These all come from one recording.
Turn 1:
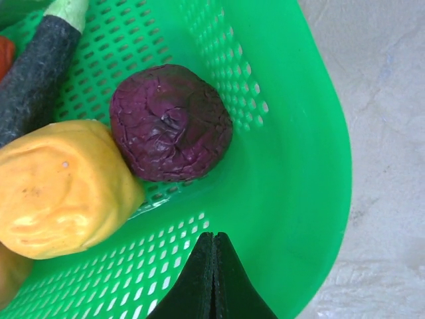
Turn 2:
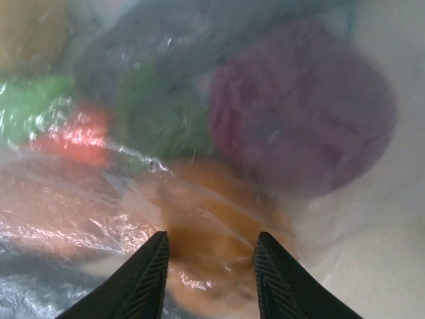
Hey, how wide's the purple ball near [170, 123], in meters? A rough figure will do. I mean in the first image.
0.06 m
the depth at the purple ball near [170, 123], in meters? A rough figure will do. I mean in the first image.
0.12 m
